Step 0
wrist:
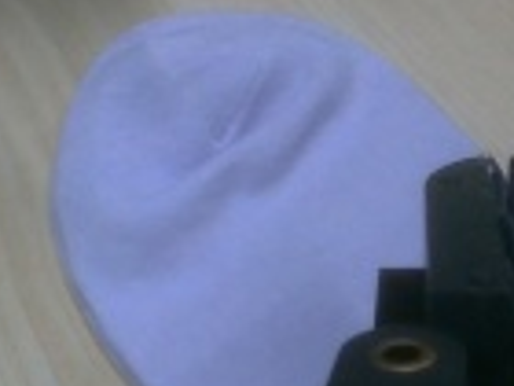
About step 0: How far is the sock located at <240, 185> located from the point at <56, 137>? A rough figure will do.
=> 46 millimetres
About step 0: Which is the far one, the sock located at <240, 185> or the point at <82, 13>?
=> the point at <82, 13>
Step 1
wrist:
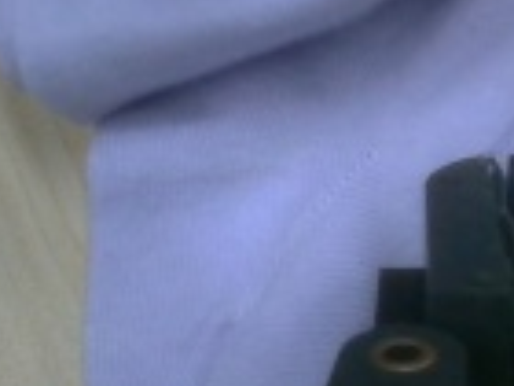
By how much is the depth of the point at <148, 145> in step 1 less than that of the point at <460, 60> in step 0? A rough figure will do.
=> 73 millimetres
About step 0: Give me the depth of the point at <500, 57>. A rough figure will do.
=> 187 millimetres
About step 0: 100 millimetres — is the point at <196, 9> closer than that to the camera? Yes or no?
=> no
